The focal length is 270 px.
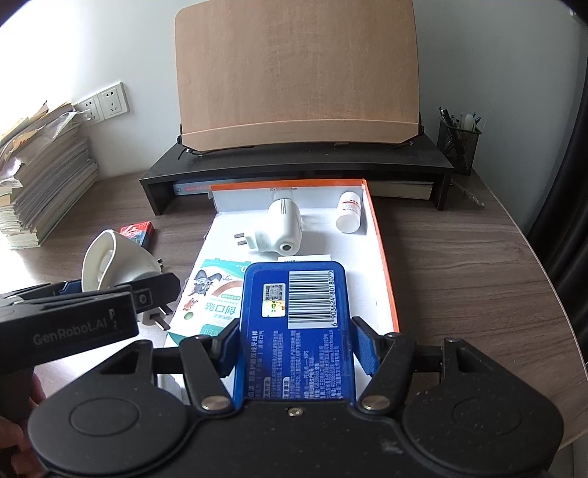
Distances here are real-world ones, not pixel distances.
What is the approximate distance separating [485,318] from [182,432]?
1.019 feet

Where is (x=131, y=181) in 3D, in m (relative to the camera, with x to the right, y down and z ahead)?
(-0.404, -0.186, 0.570)

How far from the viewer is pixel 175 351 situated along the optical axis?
8.7 centimetres

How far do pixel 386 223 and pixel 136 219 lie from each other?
428 millimetres

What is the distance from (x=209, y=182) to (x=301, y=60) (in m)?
0.255

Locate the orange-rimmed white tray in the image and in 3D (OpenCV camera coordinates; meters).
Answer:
[382, 266], at (0.084, 0.008, 0.256)

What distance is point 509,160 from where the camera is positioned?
0.490 meters

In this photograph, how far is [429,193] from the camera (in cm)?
39.0

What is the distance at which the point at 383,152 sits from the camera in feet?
1.213

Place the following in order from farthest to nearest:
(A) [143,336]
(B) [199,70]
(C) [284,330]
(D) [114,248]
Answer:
1. (B) [199,70]
2. (A) [143,336]
3. (D) [114,248]
4. (C) [284,330]

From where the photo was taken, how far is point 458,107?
0.437 m

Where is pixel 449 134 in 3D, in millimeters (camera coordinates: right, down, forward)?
(294, -235, 427)

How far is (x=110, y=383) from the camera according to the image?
5.4cm

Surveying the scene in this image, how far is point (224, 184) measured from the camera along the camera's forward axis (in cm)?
38.8

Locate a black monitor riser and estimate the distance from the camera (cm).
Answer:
(294, 166), 36.2 cm

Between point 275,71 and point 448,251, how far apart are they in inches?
14.13

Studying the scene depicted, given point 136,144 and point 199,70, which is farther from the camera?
point 136,144

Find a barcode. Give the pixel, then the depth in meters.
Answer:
(298, 324), 0.122 meters

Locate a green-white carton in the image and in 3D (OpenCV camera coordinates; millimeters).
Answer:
[210,298], at (-84, 41, 260)

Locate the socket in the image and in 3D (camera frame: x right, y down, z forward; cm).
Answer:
(110,263), at (-11.8, 0.4, 14.6)

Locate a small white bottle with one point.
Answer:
(349, 213)

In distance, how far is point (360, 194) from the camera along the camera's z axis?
0.375 meters

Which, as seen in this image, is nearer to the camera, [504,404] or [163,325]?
[504,404]
